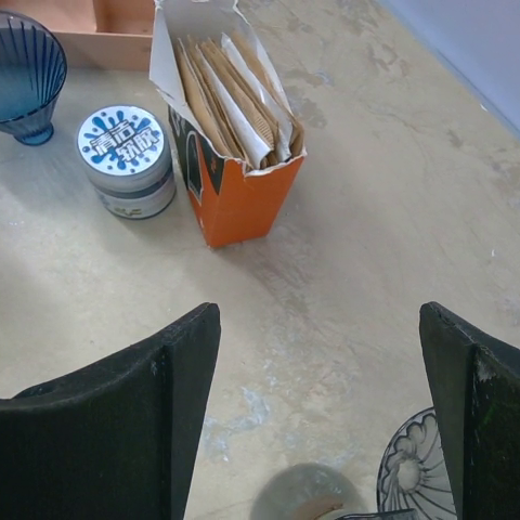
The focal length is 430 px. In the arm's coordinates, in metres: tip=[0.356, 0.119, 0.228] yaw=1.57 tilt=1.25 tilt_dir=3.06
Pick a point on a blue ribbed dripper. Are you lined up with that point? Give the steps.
Blue ribbed dripper: at (7, 67)
Where the gripper would land if it went straight down: (258, 373)
Gap right in the picture: about -0.214 m
Gap up in the picture: about 0.227 m
Picture right, in the arm's axes = (cos(yaw), sin(yaw)) = (cos(1.57), sin(1.57)) = (0.001, 1.000)
Picture up, in the arm's axes = (-sin(yaw), cos(yaw)) = (-1.000, 0.001)
Move = gap right * picture right + gap up * picture up = -0.214 * (0.001, 1.000) + 0.227 * (-1.000, 0.001) = (-0.227, -0.214) m
Target = tip + move = (0.356, 0.119) + (-0.227, -0.214) = (0.129, -0.095) m
Distance to move = sqrt((-0.227)^2 + (-0.214)^2) = 0.312 m
Lined up (within 0.02 m)? 0.312 >= 0.02, so no
